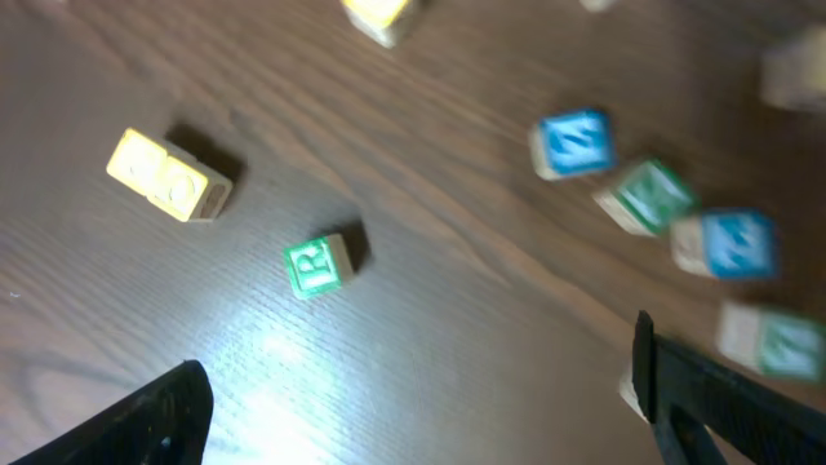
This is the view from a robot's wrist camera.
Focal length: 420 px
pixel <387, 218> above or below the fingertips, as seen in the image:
Above.
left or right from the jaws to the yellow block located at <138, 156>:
Left.
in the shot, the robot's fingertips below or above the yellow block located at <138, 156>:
Below.
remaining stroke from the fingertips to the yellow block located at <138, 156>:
16.9 centimeters.
